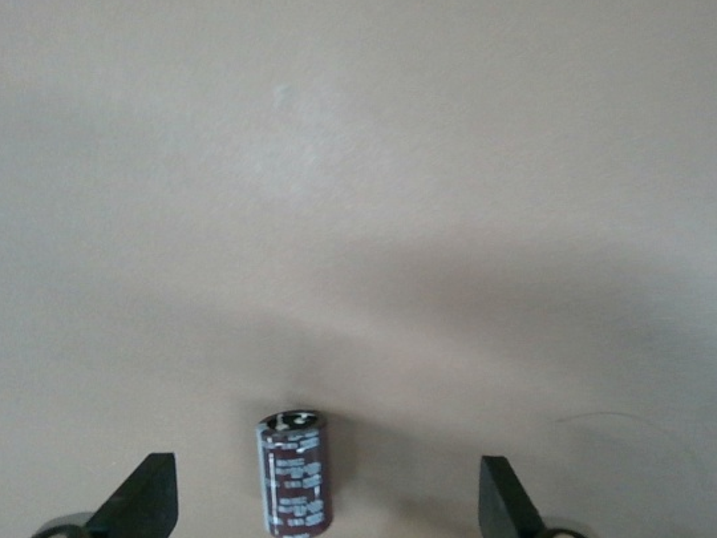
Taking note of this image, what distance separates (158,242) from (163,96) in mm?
65

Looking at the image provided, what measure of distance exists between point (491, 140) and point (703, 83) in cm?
8.0

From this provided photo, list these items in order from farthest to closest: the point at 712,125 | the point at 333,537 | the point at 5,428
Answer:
the point at 5,428 → the point at 333,537 → the point at 712,125

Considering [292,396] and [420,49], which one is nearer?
[420,49]

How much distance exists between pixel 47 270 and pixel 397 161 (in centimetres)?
17.4

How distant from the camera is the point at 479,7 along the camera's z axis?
0.21 metres

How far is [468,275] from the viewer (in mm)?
215

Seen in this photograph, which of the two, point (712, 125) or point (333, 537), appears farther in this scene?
point (333, 537)

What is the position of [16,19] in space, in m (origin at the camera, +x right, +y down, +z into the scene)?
(-0.156, -0.114, 0.238)

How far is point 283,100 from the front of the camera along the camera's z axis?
0.725 ft

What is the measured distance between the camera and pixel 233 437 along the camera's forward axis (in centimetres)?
23.7

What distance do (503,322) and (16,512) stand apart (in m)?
0.26

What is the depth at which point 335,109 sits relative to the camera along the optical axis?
0.22 meters

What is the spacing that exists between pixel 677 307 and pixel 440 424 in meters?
0.11

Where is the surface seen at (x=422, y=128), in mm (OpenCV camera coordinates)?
(26, -58, 213)

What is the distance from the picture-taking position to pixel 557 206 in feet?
0.68

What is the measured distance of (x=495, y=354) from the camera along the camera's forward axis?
215 millimetres

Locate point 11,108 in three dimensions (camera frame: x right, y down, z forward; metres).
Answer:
(-0.162, -0.075, 0.242)

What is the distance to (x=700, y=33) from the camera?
0.20 meters

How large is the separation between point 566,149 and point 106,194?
0.660 ft

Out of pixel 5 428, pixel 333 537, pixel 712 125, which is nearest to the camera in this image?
pixel 712 125

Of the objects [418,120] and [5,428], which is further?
[5,428]

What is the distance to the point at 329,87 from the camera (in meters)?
0.22
